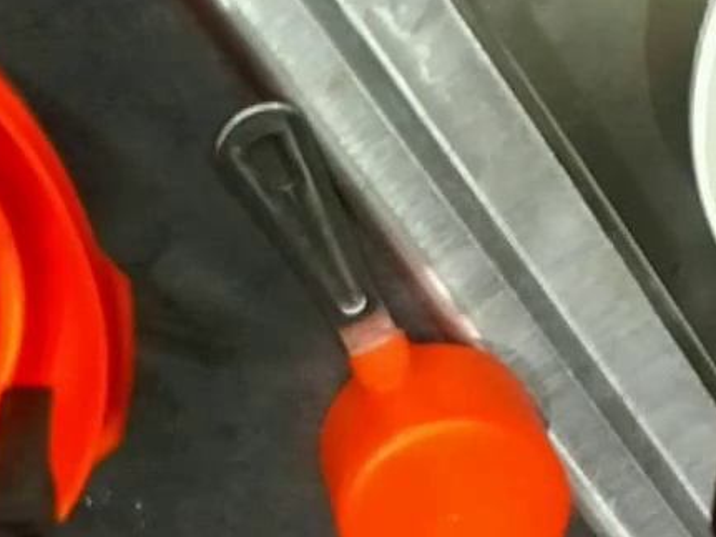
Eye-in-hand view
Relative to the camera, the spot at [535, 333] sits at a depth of 30.2 cm.
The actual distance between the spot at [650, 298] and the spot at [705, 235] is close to 14.9 cm.
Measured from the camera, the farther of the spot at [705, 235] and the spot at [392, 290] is the spot at [705, 235].
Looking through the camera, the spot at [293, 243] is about 28.3 cm away.
